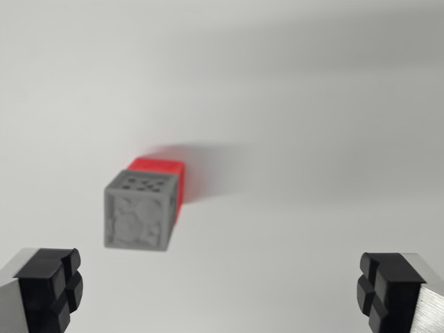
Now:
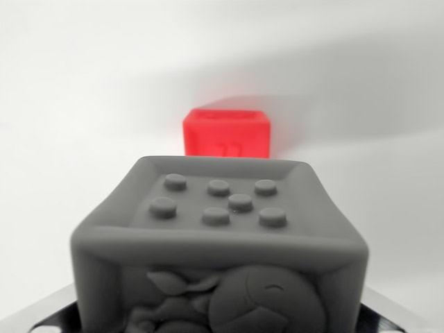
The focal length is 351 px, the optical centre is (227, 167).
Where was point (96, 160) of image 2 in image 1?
[71, 186]
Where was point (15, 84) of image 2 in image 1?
[18, 134]
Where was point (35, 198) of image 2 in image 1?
[27, 209]
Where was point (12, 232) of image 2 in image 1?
[9, 231]
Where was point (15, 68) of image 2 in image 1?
[19, 123]
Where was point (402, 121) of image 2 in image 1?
[276, 174]
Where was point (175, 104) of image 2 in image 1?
[126, 153]
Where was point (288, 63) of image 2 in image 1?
[202, 132]
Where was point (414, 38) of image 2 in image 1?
[283, 123]
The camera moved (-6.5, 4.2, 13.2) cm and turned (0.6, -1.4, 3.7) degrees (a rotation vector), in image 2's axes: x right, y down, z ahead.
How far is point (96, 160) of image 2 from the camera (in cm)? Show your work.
Match in image 1: (71, 186)
Lens distortion: small
Without the rotation = (71, 186) rotated by (-0.6, 1.4, -3.7) degrees = (83, 199)
Disparity in y = 199 - 160 = 39 px
Pixels from centre = 199 - 167 = 32 px
Depth = (focal length · move down - pixels from centre · move ahead) / disparity = (351 · 4.2 - 32 · 13.2) / 39 = (1474.2 - 422.4) / 39 = 1051.8 / 39 = 27.0 cm
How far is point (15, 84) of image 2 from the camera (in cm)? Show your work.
Match in image 1: (18, 134)
Lens distortion: small
Without the rotation = (18, 134) rotated by (-0.6, 1.4, -3.7) degrees = (28, 151)
Disparity in y = 151 - 84 = 67 px
Pixels from centre = 151 - 167 = -16 px
Depth = (focal length · move down - pixels from centre · move ahead) / disparity = (351 · 4.2 - (-16) · 13.2) / 67 = (1474.2 - (-211.2)) / 67 = 1685.4 / 67 = 25.2 cm
